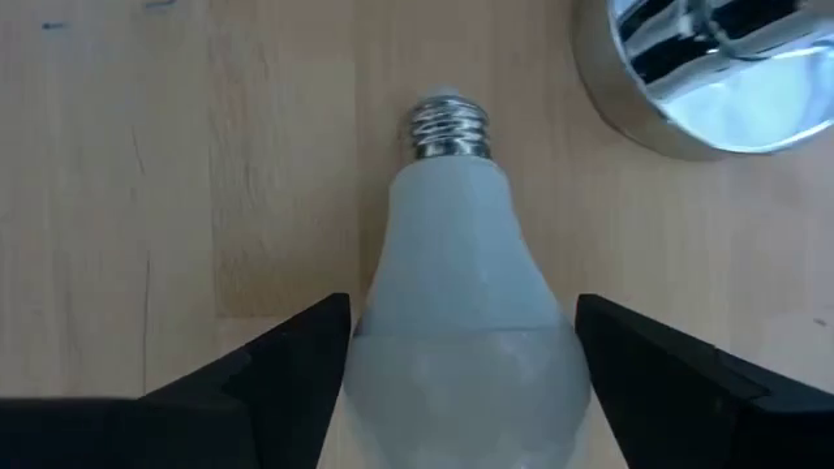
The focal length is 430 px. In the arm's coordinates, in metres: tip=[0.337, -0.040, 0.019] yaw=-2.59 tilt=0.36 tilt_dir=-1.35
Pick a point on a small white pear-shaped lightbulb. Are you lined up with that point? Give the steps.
Small white pear-shaped lightbulb: at (464, 300)
Spot straight below the gripper: (462, 307)
Error right in the picture ≈ -0.004 m
Error up in the picture ≈ 0.006 m
Picture right, in the arm's axes = (cos(yaw), sin(yaw)) = (cos(-2.59), sin(-2.59)) = (-0.852, -0.524)
Picture up, in the arm's axes = (-sin(yaw), cos(yaw)) = (0.524, -0.852)
Move = error right × picture right + error up × picture up = -0.004 × (-0.852, -0.524) + 0.006 × (0.524, -0.852) = (0.007, -0.003) m
Goal = tip + move = (0.337, -0.040) + (0.007, -0.003) = (0.344, -0.043) m
Distance to move = √(0.007² + (-0.003)²) = 0.008 m
Lined up (within 0.02 m)? 0.008 < 0.02, so yes
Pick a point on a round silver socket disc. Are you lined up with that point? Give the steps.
Round silver socket disc: at (710, 78)
Spot straight below the gripper: (462, 307)
Error right in the picture ≈ 0.075 m
Error up in the picture ≈ 0.064 m
Picture right, in the arm's axes = (cos(yaw), sin(yaw)) = (cos(-2.59), sin(-2.59)) = (-0.852, -0.524)
Picture up, in the arm's axes = (-sin(yaw), cos(yaw)) = (0.524, -0.852)
Move = error right × picture right + error up × picture up = 0.075 × (-0.852, -0.524) + 0.064 × (0.524, -0.852) = (-0.030, -0.094) m
Goal = tip + move = (0.337, -0.040) + (-0.030, -0.094) = (0.307, -0.134) m
Distance to move = √((-0.030)² + (-0.094)²) = 0.099 m
Lined up (within 0.02 m)? 0.099 ≥ 0.02, so no
